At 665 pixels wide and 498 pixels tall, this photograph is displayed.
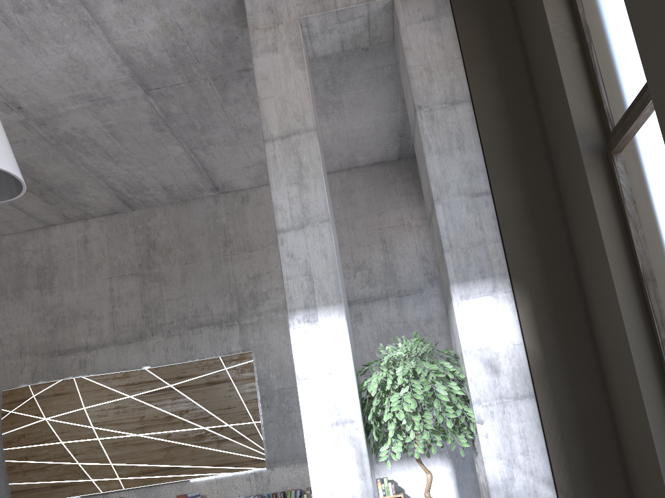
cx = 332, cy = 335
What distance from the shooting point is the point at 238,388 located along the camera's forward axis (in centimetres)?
742

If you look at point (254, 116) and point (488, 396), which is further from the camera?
point (254, 116)

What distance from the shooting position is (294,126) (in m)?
4.26

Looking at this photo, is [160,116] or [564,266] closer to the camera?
[564,266]

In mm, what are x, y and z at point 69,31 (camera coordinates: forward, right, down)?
(4693, -2165, -2503)

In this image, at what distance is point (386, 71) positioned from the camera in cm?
582

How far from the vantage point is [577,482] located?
11.8 ft

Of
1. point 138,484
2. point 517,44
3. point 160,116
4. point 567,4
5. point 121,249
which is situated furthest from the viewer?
point 121,249

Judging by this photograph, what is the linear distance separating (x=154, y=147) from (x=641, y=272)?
5.38m

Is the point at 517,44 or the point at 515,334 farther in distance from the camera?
the point at 517,44

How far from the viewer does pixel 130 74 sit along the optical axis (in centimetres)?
530

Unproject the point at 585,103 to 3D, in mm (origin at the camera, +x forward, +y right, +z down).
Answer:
(3504, 1556, -1425)

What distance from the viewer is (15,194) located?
3.03 meters

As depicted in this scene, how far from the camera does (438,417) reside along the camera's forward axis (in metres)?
3.69

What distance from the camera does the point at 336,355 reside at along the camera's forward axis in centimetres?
393

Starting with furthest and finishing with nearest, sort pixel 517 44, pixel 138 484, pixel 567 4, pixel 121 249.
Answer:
pixel 121 249 → pixel 138 484 → pixel 517 44 → pixel 567 4

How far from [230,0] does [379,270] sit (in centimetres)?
373

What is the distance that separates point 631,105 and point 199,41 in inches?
144

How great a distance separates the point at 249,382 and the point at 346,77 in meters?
3.83

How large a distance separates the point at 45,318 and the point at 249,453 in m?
3.48

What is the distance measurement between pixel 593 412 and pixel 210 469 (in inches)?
196

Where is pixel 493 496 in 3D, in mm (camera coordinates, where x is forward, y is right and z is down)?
(3650, 1030, 1038)

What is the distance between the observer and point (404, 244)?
7.53 meters
